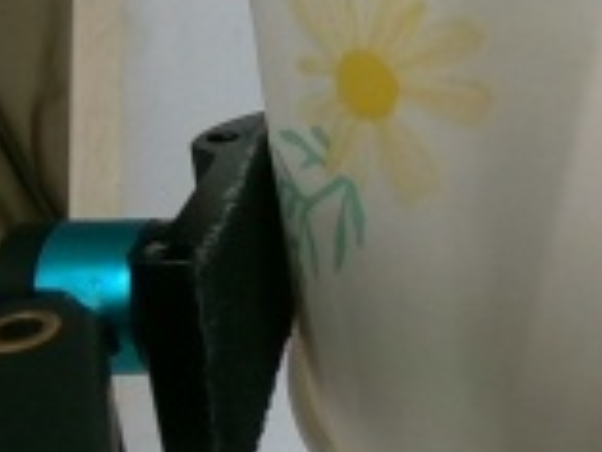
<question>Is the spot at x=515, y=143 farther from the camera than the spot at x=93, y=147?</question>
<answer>No.</answer>
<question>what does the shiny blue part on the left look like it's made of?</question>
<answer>it looks like it's made of coloured metal.</answer>
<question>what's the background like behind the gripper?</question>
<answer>a pale surface with a beige edge</answer>
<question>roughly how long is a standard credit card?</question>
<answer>about 8.6 cm</answer>
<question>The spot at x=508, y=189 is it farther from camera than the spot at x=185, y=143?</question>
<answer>No.</answer>
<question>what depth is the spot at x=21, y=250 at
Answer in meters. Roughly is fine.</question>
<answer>Approximately 0.09 m.</answer>
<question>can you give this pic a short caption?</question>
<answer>black gripper beside a flowery cup</answer>
